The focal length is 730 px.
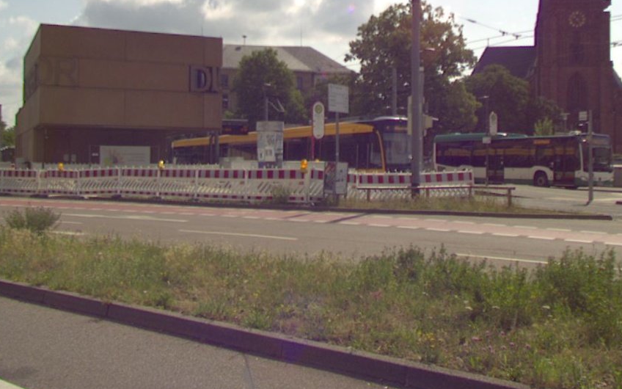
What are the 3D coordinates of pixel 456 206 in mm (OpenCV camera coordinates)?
(4011, 309, 20561)

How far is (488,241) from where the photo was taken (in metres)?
13.4

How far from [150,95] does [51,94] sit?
4.74m

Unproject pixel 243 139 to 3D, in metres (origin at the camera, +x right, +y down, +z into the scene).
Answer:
(-4.29, -3.35, 45.91)

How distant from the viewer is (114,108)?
35.3 m

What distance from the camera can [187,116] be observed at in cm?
3693

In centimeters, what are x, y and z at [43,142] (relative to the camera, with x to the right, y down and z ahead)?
(-1390, -265, 3738)

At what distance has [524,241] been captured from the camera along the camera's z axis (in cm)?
1358

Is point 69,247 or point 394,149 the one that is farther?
point 394,149

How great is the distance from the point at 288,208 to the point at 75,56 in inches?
733

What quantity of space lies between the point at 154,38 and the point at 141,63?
55.1 inches

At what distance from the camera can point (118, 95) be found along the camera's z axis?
35423 mm

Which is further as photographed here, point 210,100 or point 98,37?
point 210,100

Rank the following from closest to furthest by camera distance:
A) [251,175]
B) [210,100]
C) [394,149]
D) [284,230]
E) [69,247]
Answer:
[69,247] < [284,230] < [251,175] < [394,149] < [210,100]

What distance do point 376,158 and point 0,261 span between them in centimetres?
2471

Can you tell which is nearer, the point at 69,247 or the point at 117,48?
the point at 69,247

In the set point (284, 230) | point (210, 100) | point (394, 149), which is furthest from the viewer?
point (210, 100)

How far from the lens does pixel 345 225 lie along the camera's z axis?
52.3ft

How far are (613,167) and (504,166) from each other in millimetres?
8608

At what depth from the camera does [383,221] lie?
56.1 feet

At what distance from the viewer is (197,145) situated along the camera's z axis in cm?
5531

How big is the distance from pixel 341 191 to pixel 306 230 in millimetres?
6047

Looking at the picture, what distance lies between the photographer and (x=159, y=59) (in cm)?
3617
